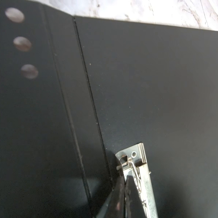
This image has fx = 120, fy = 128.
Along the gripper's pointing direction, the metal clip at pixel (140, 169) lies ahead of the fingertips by 1.6 centimeters.
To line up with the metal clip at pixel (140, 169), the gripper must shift right.
